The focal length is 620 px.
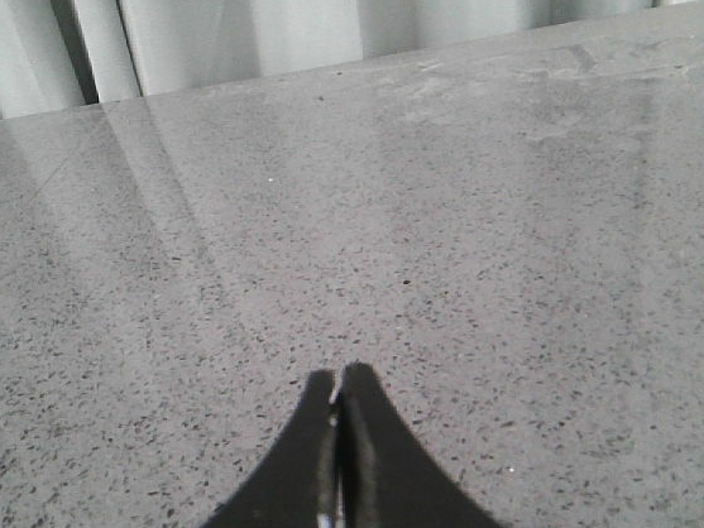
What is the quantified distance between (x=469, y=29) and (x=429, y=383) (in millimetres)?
514

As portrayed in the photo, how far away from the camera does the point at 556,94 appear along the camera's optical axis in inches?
17.89

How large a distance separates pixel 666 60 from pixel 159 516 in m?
0.478

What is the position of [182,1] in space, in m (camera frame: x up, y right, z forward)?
(0.253, -0.164, 0.594)

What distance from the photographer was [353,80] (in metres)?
0.569

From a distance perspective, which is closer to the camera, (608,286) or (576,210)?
(608,286)

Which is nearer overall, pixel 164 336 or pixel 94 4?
pixel 164 336

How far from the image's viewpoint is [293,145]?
446 mm

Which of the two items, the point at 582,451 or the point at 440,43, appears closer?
the point at 582,451

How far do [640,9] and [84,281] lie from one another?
596mm

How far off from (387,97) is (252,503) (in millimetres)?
469

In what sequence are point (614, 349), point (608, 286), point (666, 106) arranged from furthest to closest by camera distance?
1. point (666, 106)
2. point (608, 286)
3. point (614, 349)

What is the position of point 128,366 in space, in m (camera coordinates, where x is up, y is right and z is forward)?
(-0.041, -0.090, 0.251)

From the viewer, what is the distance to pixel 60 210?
0.404 metres

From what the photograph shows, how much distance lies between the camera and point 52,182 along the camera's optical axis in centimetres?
45.1

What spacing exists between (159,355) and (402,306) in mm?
102

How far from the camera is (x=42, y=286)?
1.049 feet

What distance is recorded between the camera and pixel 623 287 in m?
0.250

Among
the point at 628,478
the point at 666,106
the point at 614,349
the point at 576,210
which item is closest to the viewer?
the point at 628,478

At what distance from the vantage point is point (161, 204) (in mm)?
388

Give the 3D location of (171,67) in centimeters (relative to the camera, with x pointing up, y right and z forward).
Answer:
(19.8, -18.2, 61.9)

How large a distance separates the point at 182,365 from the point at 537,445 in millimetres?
136

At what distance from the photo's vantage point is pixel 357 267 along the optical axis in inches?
11.47
